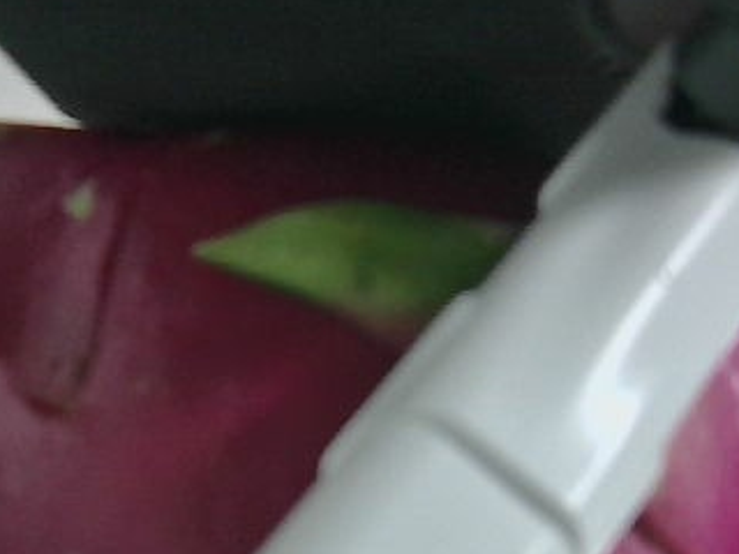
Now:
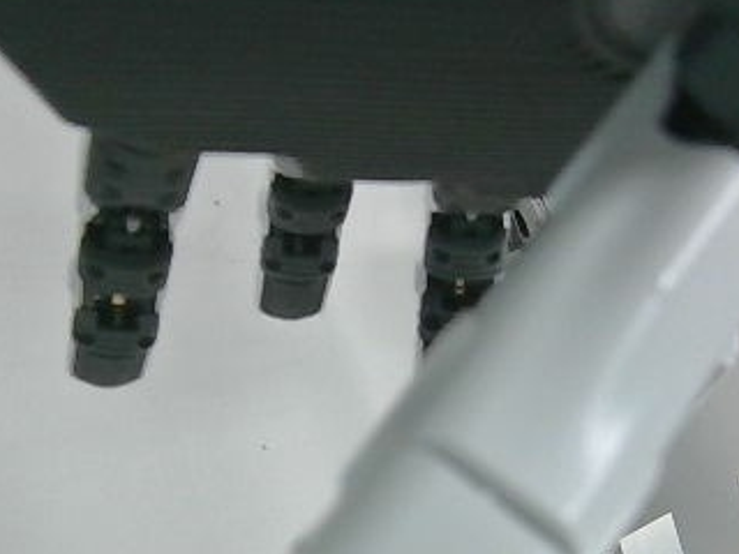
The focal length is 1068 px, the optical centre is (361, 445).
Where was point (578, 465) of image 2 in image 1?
moved
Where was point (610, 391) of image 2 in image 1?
moved
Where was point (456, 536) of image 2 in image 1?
moved
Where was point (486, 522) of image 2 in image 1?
moved
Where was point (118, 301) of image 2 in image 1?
moved
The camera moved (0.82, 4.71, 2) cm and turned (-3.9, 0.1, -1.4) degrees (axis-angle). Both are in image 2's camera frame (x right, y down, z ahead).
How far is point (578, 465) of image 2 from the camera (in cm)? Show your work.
In image 1: it moved, so can't triangulate
Depth: about 6.7 cm
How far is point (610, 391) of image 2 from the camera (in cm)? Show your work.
In image 1: it moved, so can't triangulate
Depth: about 6.8 cm
